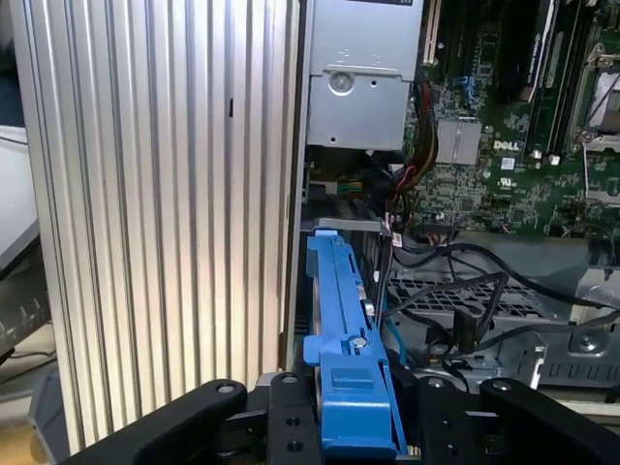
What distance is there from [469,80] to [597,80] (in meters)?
0.131

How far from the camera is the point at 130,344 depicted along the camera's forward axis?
496 mm

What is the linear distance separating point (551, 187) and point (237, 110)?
354mm

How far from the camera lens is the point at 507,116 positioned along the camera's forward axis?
39.3 cm

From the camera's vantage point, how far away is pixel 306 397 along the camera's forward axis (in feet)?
0.329

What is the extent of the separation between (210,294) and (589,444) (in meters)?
0.437

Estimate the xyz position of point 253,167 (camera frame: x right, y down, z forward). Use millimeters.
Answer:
(-65, -81, 441)

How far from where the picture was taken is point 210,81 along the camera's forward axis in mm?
418

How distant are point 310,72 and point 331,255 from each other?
119 mm

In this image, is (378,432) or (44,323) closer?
(378,432)

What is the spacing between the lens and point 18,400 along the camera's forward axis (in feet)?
1.897

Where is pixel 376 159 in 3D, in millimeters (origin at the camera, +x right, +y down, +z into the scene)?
(64, -76, 370)

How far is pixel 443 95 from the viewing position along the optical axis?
1.274 feet

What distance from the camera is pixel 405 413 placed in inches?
4.35

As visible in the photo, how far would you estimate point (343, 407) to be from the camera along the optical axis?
9.5cm

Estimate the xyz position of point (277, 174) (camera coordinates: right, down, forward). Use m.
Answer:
(-0.037, -0.073, 0.443)

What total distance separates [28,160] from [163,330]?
31.9 centimetres

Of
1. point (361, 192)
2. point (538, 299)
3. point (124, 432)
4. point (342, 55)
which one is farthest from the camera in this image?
point (538, 299)

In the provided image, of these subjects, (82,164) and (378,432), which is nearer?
(378,432)

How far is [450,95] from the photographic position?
0.388m

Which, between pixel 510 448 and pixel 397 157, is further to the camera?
pixel 397 157

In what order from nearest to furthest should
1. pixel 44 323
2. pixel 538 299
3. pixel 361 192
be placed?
pixel 361 192 < pixel 538 299 < pixel 44 323

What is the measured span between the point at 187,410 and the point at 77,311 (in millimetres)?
482
